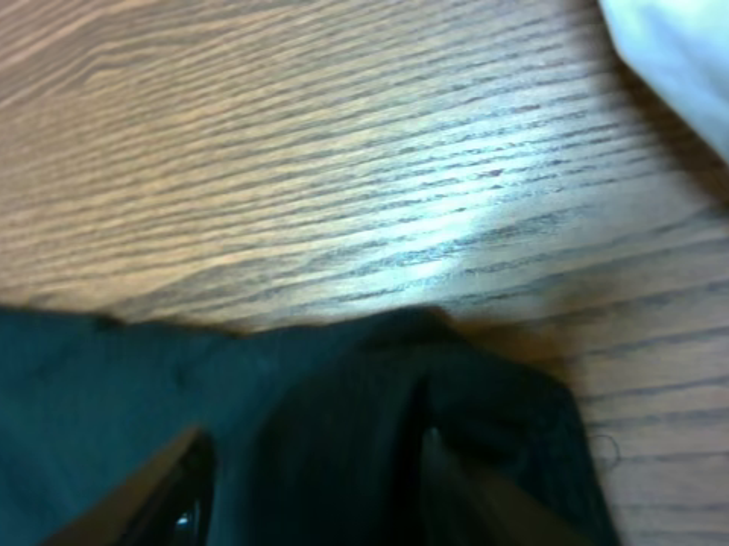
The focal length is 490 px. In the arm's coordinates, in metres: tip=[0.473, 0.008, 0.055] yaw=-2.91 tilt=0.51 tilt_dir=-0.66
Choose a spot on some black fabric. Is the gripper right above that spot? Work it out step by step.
Black fabric: pixel (8, 407)
Where the gripper would land: (384, 374)
Offset right in the picture ≈ -0.164 m
Offset up in the picture ≈ -0.028 m
Picture right, in the arm's axes = (cos(yaw), sin(yaw)) = (cos(-2.91), sin(-2.91)) = (-0.973, -0.230)
Picture up, in the arm's axes = (-sin(yaw), cos(yaw)) = (0.230, -0.973)
Move = offset right × picture right + offset up × picture up = -0.164 × (-0.973, -0.230) + (-0.028) × (0.230, -0.973) = (0.153, 0.065) m
Goal = tip + move = (0.473, 0.008) + (0.153, 0.065) = (0.626, 0.073) m
Distance to move = √(0.153² + 0.065²) = 0.166 m
Lined up (within 0.02 m)? 0.166 ≥ 0.02, so no
